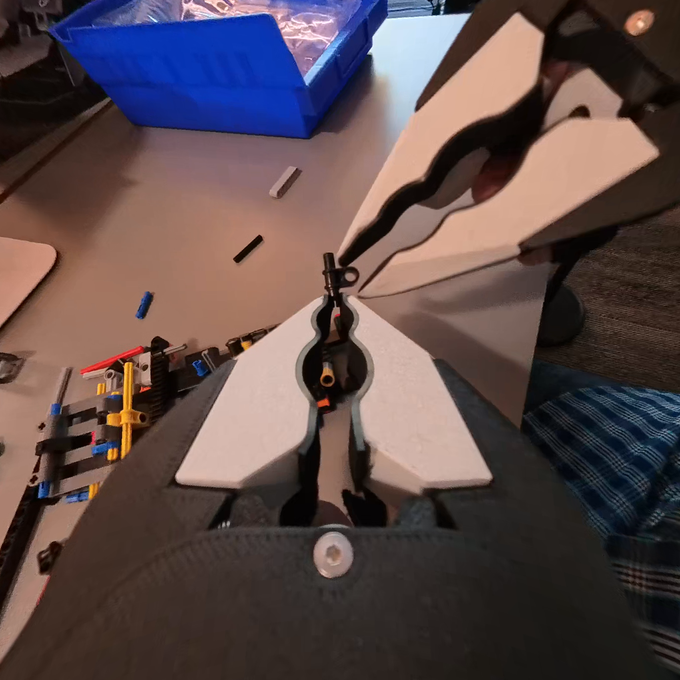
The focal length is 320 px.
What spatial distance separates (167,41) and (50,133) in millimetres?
304

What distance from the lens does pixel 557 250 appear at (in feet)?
0.400

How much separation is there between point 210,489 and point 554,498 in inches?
2.58

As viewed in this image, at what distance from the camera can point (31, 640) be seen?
0.147ft

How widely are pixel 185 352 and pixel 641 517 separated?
1.024ft

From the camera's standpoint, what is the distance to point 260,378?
88 mm

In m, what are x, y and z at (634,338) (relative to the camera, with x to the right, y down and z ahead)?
(0.820, -0.005, 0.910)

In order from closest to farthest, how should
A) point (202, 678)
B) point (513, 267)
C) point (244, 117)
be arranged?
1. point (202, 678)
2. point (513, 267)
3. point (244, 117)

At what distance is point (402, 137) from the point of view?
0.124m

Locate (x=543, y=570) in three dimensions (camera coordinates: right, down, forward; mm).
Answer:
(32, 36, 52)

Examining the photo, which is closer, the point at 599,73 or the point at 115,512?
the point at 115,512

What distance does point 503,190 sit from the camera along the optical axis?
10.8 cm

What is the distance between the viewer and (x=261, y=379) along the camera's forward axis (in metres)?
0.088

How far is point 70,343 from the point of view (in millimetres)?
254

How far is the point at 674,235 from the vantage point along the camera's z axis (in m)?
1.034

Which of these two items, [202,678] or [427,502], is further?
[427,502]

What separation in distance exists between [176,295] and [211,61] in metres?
0.218

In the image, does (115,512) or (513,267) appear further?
(513,267)

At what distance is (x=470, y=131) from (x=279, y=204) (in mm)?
208

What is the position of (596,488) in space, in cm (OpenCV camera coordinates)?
(17.1, 9.9, 22.1)

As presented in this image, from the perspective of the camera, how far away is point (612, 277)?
1.003 metres

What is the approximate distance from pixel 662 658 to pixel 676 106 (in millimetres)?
189

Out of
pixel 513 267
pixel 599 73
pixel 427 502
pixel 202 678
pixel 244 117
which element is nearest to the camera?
pixel 202 678
